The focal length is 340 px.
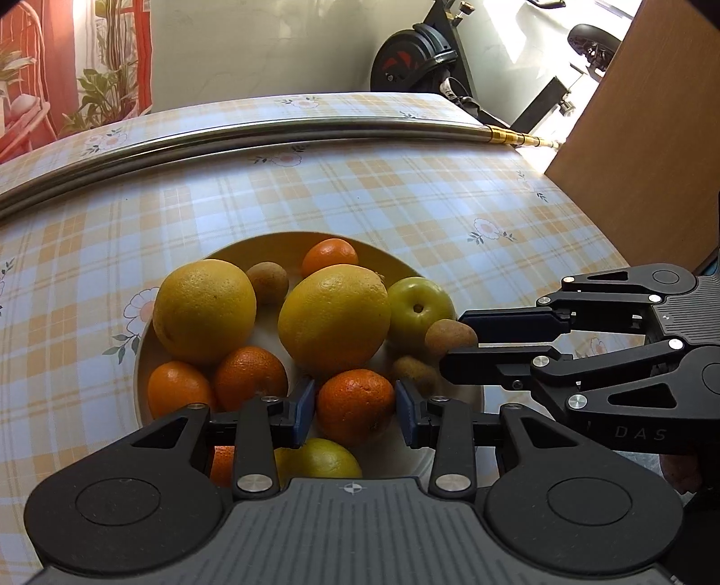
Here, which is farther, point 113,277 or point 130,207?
point 130,207

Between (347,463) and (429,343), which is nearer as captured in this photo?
(347,463)

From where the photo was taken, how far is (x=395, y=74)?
109.9 centimetres

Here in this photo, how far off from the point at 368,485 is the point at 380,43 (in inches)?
66.63

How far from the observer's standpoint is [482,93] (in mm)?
1083

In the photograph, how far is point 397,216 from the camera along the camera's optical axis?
11.11 inches

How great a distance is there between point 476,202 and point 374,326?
23.7 cm

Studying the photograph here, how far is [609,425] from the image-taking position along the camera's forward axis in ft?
0.269

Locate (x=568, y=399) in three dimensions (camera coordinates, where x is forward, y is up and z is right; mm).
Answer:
(98, -33, 76)

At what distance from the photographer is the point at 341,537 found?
0.153ft

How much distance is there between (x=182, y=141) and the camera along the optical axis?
257 mm

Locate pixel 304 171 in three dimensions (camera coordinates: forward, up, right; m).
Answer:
(0.293, 0.123, -0.045)

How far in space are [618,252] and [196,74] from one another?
140.8 cm

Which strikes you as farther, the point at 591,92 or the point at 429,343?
the point at 591,92

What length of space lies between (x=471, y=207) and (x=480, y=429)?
0.919ft

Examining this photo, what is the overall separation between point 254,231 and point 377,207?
0.109 meters

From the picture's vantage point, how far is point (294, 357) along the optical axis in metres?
0.164

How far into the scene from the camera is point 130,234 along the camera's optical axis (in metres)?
0.210

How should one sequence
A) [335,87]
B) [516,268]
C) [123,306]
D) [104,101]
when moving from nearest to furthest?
[123,306], [516,268], [104,101], [335,87]

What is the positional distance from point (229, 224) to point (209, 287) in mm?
115

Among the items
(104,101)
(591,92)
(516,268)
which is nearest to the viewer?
(516,268)

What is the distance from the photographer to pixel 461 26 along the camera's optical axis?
3.254ft

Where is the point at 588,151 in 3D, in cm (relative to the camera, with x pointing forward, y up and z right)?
(41.2, 25.2, 38.6)
